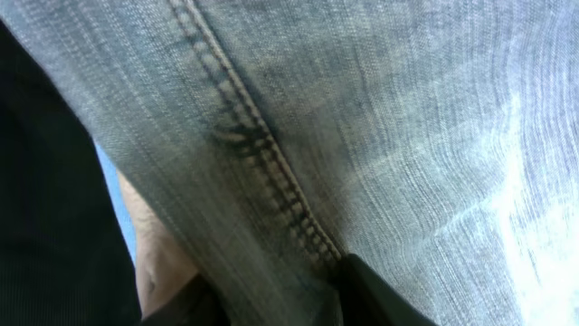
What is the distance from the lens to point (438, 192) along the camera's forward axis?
0.10 meters

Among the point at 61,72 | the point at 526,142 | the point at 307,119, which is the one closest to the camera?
the point at 61,72

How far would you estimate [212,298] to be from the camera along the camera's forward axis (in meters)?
0.07

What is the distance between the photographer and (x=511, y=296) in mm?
122

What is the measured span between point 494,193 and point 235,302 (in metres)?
0.10

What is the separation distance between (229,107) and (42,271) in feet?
0.34

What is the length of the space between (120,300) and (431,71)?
0.14 meters

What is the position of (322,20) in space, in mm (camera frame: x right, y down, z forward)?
(9, -36, 75)

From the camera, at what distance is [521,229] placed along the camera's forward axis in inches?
4.74

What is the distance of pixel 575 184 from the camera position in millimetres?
119

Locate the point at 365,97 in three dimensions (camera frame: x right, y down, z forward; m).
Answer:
(0.023, -0.019, 0.087)

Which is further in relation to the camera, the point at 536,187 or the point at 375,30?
the point at 536,187

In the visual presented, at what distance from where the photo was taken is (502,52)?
0.09 m

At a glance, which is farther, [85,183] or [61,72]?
[85,183]

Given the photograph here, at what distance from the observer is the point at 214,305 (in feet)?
0.24

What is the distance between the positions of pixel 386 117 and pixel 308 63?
31mm

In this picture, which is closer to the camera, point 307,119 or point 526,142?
point 307,119

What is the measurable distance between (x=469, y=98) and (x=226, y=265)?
0.306 ft

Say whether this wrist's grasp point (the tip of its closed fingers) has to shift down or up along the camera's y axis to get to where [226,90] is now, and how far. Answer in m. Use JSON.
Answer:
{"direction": "up", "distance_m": 0.054}

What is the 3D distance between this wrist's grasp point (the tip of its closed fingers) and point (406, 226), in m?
0.04

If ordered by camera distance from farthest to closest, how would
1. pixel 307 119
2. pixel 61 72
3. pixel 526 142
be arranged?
pixel 526 142 → pixel 307 119 → pixel 61 72

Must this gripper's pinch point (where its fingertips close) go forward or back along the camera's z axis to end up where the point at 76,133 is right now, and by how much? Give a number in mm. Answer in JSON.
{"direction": "forward", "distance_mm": 18}

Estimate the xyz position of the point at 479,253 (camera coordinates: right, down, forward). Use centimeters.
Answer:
(7.5, 3.6, 11.4)

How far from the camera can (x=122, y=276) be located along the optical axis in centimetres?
11.7

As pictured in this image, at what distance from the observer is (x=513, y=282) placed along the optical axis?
12.1 cm

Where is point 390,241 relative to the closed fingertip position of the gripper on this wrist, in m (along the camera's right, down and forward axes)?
(0.037, -0.007, 0.009)

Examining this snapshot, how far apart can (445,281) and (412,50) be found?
88 millimetres
